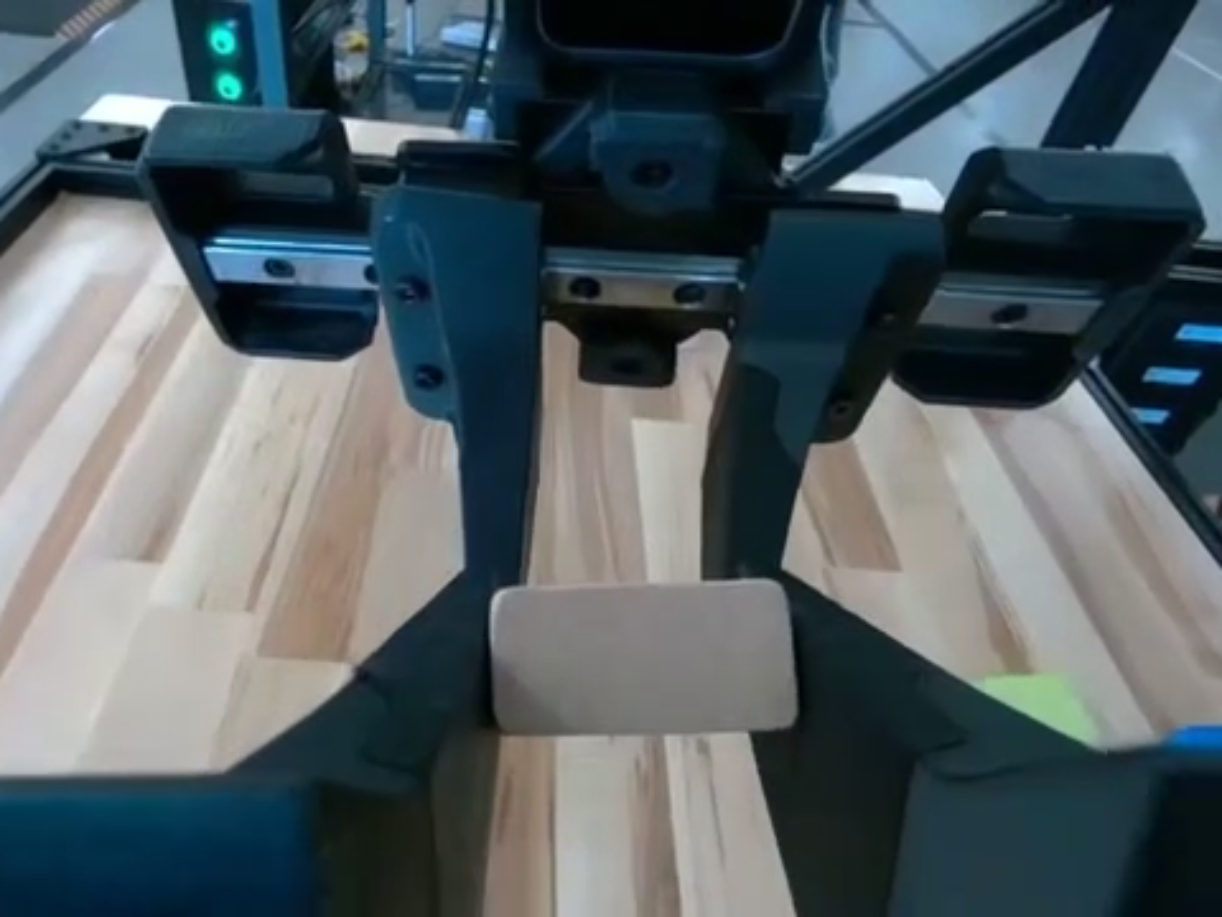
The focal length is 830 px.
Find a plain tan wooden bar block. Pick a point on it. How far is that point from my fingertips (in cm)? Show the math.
Where the fingertips would meet: at (618, 610), depth ≈ 11.0 cm
Plain tan wooden bar block: at (642, 655), depth ≈ 8.5 cm
Ahead = object depth − fingertip depth = 8.5 − 11.0 = -2.5 cm
Right of the fingertips ≈ 0.0 cm
Down from the fingertips ≈ 0.1 cm
Total distance = √(ahead² + right² + down²) = √((-2.5)² + 0.0² + 0.1²) = 2.5 cm
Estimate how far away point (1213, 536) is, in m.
0.452
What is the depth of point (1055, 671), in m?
0.378
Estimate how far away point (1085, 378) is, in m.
0.559
